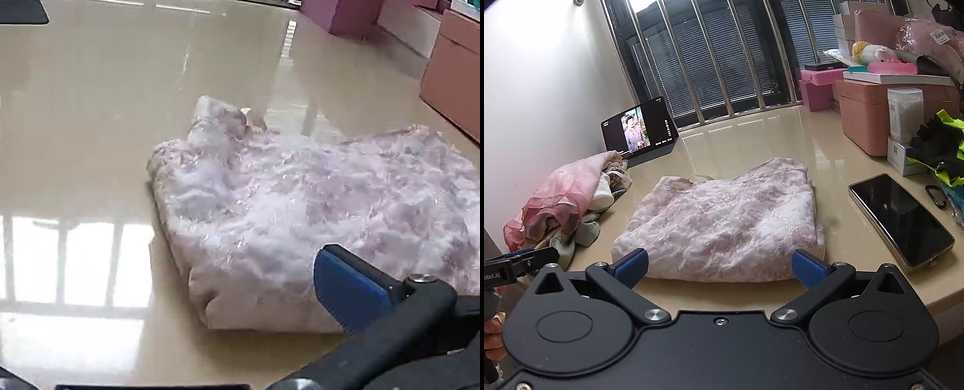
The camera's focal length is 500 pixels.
The table at pixel column 86, row 58 is at a depth of 20.5 inches.
The spot at column 424, row 180 lies at a distance from the table at pixel column 86, row 58 of about 14.8 inches.
From the lens, the spot at column 189, row 220 is about 11.3 inches away.
Between the spot at column 91, row 247 and the spot at column 424, row 180, the lens is nearest to the spot at column 91, row 247.
The spot at column 136, row 290 and the spot at column 189, row 220 sit about 2.0 inches from each other.
The z-distance from the camera to the spot at column 277, row 52 is 27.3 inches.
In camera coordinates, the spot at column 255, row 53 has a depth of 26.1 inches.
The distance from the camera to the spot at column 173, row 258 is 11.9 inches.
